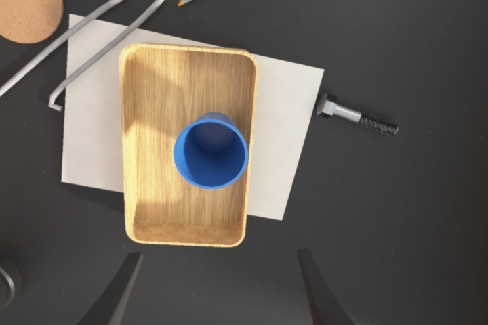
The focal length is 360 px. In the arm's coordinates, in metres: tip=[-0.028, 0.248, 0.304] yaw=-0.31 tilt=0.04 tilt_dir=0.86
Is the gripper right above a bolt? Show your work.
Bolt: at (353, 115)
Going straight down, the gripper lands at: (226, 119)
Gap right in the picture ≈ 0.151 m
Gap up in the picture ≈ 0.004 m
Picture right, in the arm's axes = (cos(yaw), sin(yaw)) = (cos(-0.31), sin(-0.31)) = (0.952, -0.305)
Picture up, in the arm's axes = (-sin(yaw), cos(yaw)) = (0.305, 0.952)
Move = gap right × picture right + gap up × picture up = 0.151 × (0.952, -0.305) + 0.004 × (0.305, 0.952) = (0.145, -0.042) m
Goal = tip + move = (-0.028, 0.248) + (0.145, -0.042) = (0.117, 0.206) m
Length of the move = √(0.145² + (-0.042)²) = 0.151 m
Lined up (within 0.02 m)? 0.151 ≥ 0.02, so no
